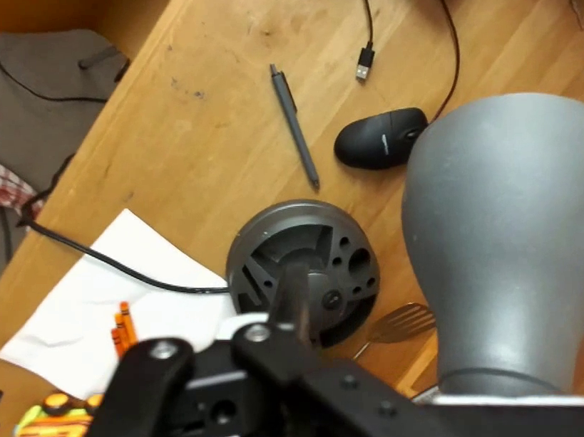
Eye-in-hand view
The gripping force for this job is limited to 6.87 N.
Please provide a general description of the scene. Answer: The photo looks down at a tabletop holding a grey lamp, a black computer mouse, a pen, a fork and a cable with a USB plug. On the left, a white sheet lies beneath small orange items, with a yellow and orange toy near the bottom corner. Dark mechanical parts of the device carrying the camera appear along the lower edge.
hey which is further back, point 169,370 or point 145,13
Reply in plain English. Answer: Comparing point 145,13 and point 169,370, the more distant object is point 145,13.
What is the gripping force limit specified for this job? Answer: The specified gripping force limit is 6.87 N.
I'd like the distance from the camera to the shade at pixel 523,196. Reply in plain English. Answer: From the lens, the shade at pixel 523,196 is about 21 cm away.
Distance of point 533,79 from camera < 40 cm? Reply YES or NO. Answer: NO.
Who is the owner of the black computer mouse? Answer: The owner of the mouse cannot be determined from the photo.
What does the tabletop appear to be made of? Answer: The tabletop appears to be made of wood.
